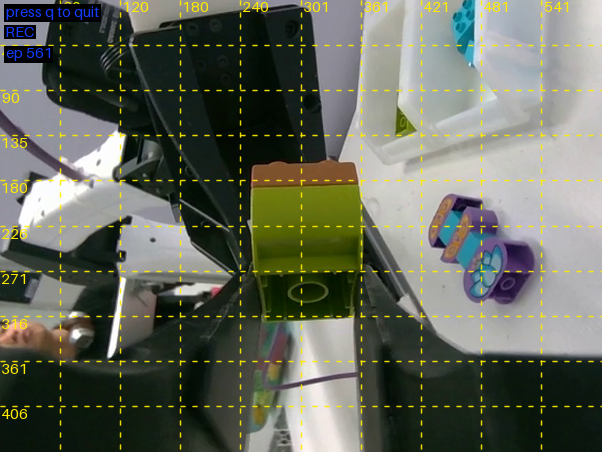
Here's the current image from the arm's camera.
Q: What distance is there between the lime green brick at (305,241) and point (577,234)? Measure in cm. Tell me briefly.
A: Estimated: 28.6 centimeters.
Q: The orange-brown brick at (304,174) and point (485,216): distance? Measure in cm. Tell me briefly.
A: Approximately 32.3 centimeters.
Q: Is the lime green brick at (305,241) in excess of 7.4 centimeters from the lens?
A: yes
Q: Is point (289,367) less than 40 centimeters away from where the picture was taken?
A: no
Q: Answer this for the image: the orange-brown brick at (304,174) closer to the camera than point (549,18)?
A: yes
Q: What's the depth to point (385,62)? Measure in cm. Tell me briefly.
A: Around 56.2 centimeters.
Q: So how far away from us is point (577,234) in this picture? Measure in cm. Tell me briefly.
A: It's about 32.2 centimeters away.
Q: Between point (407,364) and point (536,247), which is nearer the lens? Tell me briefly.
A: Pretty sure it's point (407,364).
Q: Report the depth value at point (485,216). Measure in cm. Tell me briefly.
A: The camera is 40.3 centimeters from point (485,216).
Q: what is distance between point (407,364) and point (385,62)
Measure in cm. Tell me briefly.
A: Around 56.1 centimeters, point to point.
